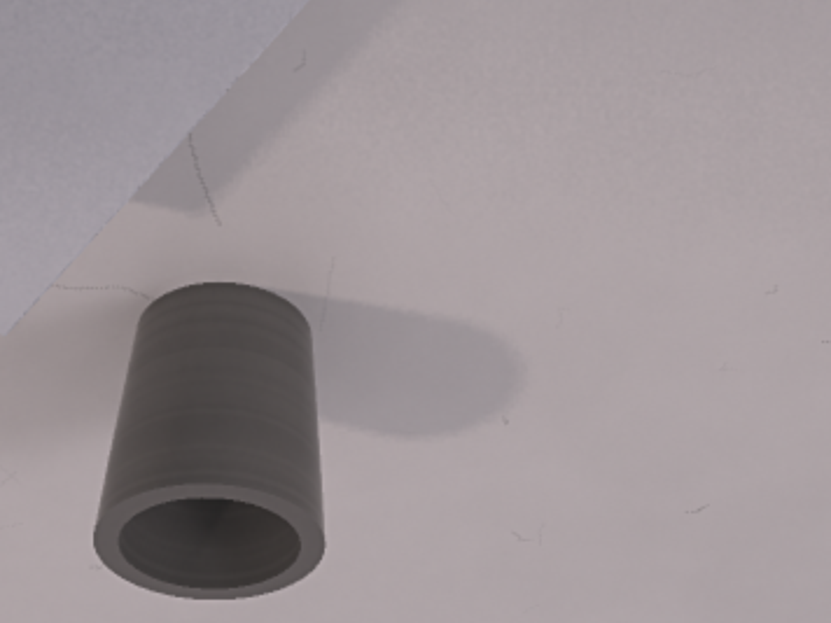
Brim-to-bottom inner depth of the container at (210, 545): 0.032 metres
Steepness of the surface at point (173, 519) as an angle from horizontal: 87 deg
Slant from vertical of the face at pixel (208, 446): 3 deg
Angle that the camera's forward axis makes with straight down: 51 deg
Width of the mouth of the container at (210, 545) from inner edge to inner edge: 0.028 metres
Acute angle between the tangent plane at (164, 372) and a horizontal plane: 86 deg
